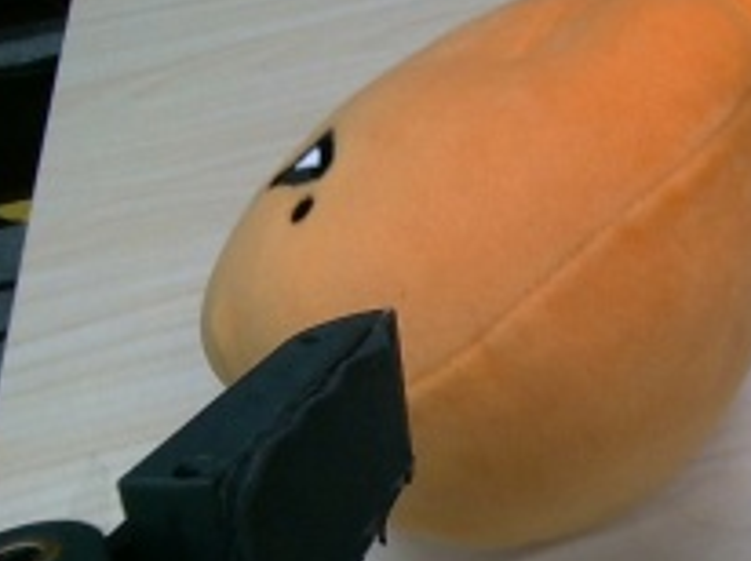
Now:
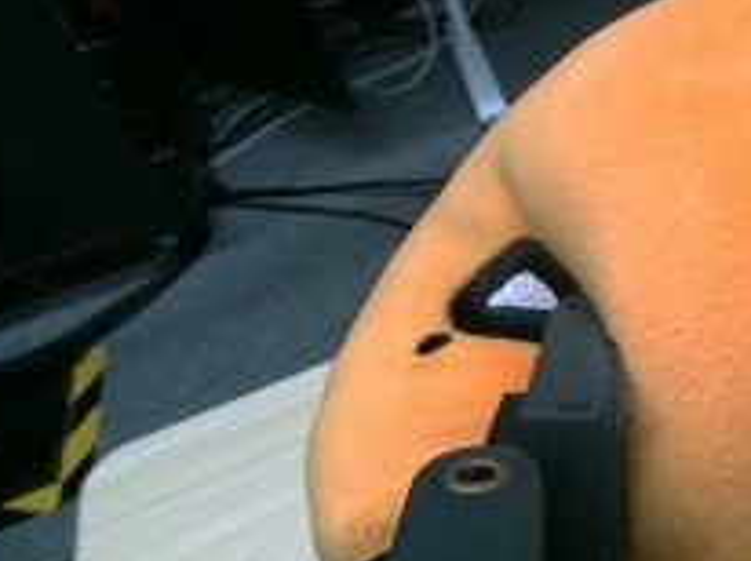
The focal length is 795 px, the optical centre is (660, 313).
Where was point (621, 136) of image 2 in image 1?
moved
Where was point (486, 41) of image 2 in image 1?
out of view
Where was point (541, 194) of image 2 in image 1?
moved
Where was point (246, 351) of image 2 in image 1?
hidden
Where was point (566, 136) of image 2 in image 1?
moved
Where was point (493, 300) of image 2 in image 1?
moved
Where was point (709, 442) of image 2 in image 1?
moved
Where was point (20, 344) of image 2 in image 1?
[11, 61]
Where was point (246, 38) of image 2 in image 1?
out of view
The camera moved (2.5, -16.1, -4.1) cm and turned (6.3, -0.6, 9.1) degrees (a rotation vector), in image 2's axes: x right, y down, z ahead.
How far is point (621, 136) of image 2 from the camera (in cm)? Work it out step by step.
Same point in image 1: it moved, so can't triangulate
Estimated depth: about 9.2 cm
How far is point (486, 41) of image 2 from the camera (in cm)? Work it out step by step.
Same point in image 1: out of view, so can't triangulate
Estimated depth: about 207.3 cm
